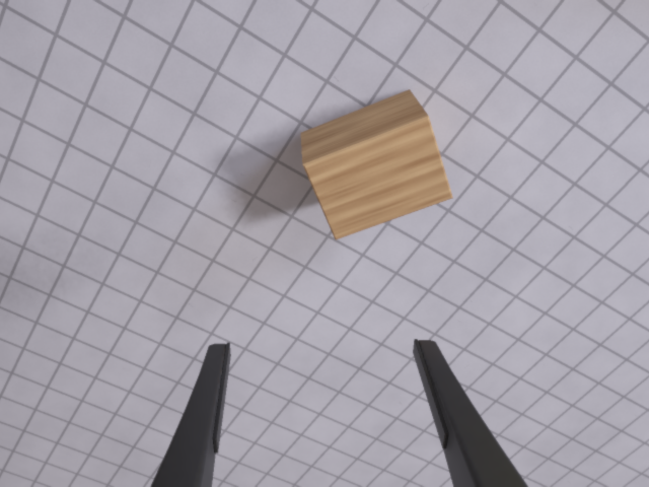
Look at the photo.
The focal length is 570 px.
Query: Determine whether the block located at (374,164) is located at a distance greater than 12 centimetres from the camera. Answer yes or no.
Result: yes
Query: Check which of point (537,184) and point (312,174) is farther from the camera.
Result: point (537,184)
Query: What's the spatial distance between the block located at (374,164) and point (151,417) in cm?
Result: 27.1 centimetres
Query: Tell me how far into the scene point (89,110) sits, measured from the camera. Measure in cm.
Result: 30.3 centimetres
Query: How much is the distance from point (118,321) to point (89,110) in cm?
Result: 14.5 centimetres
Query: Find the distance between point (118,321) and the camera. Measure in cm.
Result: 37.5 centimetres
